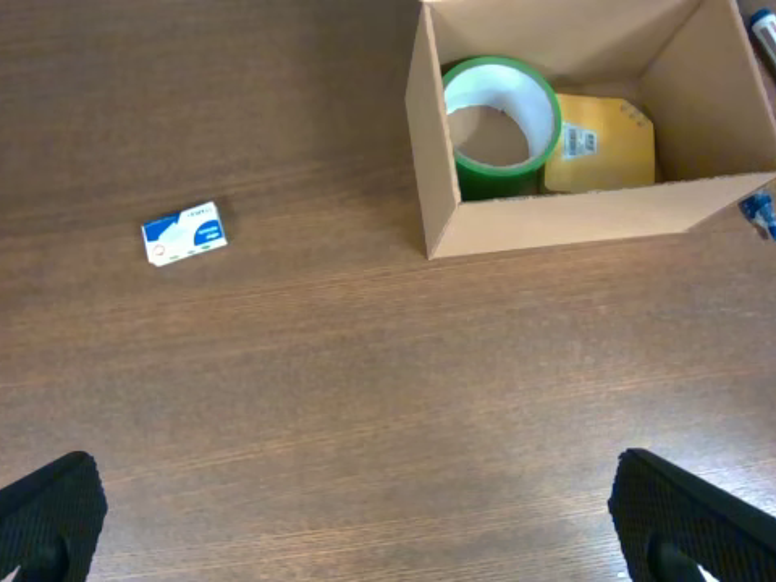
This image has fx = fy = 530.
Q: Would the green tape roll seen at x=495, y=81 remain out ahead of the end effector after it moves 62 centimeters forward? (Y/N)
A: N
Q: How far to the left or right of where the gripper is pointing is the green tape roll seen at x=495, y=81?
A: right by 92 millimeters
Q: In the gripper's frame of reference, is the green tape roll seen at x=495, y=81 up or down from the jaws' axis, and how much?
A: up by 43 millimeters
